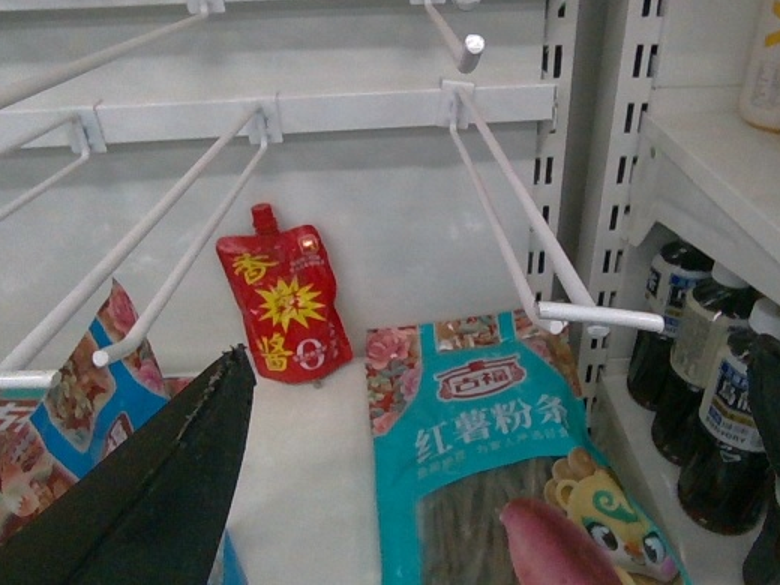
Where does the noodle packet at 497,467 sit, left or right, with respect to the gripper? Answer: right
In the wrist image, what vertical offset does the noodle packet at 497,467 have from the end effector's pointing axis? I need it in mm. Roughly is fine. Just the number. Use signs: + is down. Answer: +286
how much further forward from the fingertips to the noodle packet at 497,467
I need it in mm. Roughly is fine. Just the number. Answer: 212
